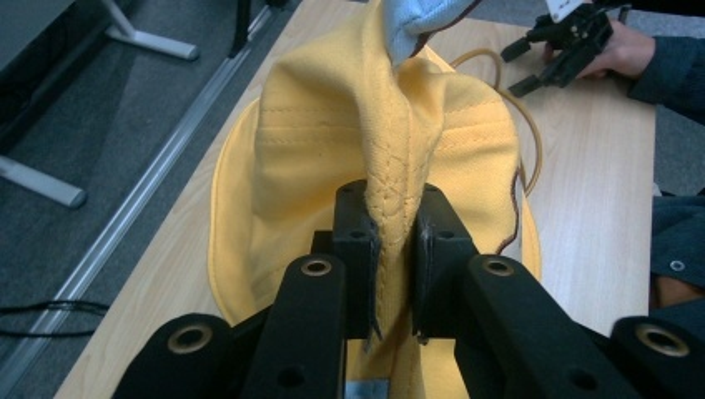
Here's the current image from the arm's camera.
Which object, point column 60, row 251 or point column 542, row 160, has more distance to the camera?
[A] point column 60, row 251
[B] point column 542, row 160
[A]

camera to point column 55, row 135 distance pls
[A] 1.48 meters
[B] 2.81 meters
[A]

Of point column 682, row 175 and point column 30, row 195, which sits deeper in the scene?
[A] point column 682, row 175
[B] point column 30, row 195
[B]

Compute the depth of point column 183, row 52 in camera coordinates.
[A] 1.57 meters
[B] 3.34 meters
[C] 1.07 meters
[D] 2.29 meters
[A]

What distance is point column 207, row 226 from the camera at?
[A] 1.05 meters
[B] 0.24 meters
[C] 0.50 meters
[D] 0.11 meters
[C]

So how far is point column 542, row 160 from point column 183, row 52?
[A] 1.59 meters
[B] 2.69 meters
[A]

